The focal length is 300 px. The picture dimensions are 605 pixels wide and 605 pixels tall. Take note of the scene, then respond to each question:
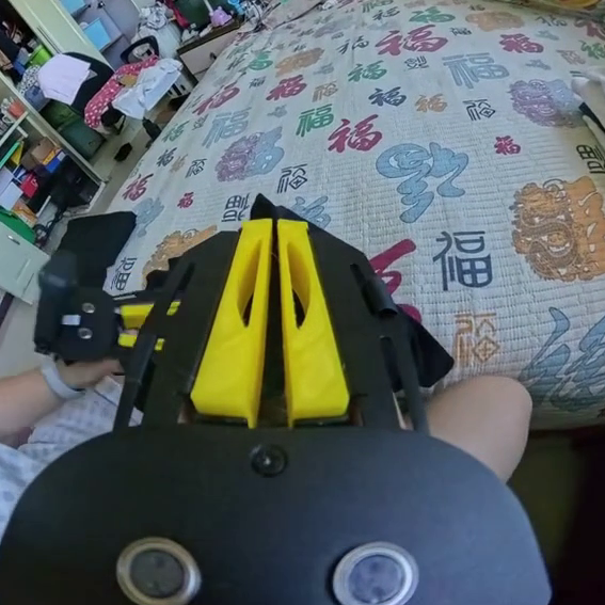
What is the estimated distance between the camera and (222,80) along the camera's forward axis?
3.228 feet

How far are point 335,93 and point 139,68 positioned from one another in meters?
1.60

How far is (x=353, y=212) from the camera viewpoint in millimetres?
484

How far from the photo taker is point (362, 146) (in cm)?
52.9

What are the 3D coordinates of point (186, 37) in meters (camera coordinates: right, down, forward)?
(-0.852, -1.924, 1.527)

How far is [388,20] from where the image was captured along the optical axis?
0.73m

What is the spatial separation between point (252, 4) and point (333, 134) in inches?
66.32

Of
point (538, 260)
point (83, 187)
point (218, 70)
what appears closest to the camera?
point (538, 260)

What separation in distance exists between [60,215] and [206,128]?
2.54 m

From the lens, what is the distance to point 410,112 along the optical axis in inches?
20.42

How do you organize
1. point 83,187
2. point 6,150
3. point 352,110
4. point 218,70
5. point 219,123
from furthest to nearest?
point 83,187, point 6,150, point 218,70, point 219,123, point 352,110

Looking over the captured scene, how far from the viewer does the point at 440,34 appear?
598 millimetres

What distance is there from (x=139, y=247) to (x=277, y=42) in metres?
1.08

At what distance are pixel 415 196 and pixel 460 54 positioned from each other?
1.670ft

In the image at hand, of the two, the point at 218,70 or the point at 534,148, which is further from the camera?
the point at 218,70

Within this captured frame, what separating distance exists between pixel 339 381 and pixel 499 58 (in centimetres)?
87.4

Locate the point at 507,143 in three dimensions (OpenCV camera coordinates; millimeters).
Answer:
(374, -254, 414)

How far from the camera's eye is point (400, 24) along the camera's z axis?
0.69 m

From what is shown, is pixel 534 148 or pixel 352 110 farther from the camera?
pixel 352 110

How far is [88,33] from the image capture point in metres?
1.52

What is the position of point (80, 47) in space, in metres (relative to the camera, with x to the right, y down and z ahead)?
(-1.916, -2.076, 1.464)

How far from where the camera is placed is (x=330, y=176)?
531mm

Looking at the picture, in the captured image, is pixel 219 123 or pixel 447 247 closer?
pixel 447 247
